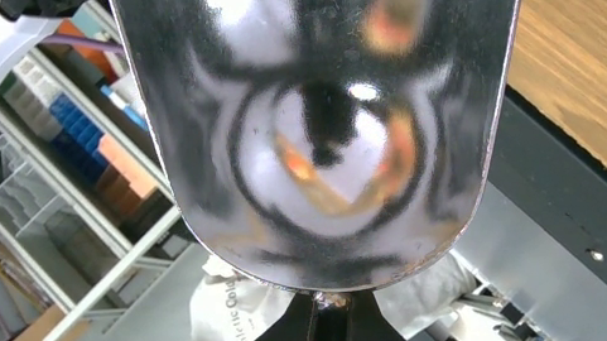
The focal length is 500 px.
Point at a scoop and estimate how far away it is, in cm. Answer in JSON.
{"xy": [319, 56], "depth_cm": 7.5}
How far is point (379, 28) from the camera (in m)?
0.073
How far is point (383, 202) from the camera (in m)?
0.087
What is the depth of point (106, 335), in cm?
237.9
